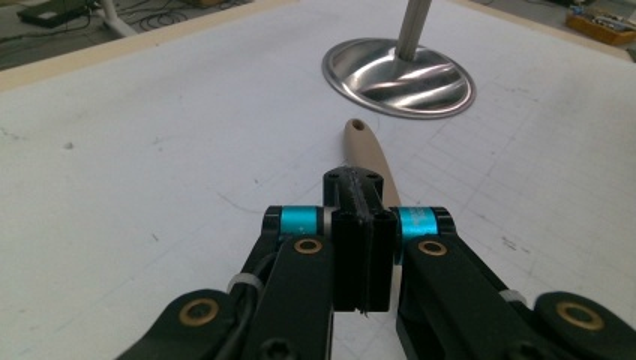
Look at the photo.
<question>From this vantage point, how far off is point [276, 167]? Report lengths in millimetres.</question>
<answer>218</answer>
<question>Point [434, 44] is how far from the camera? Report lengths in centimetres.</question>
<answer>37.8</answer>
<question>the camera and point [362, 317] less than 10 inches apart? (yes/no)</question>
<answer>yes</answer>
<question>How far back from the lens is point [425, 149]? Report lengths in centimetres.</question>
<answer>24.4</answer>
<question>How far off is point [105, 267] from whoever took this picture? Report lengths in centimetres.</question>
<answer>16.0</answer>
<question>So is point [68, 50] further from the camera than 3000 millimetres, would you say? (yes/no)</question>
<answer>no</answer>
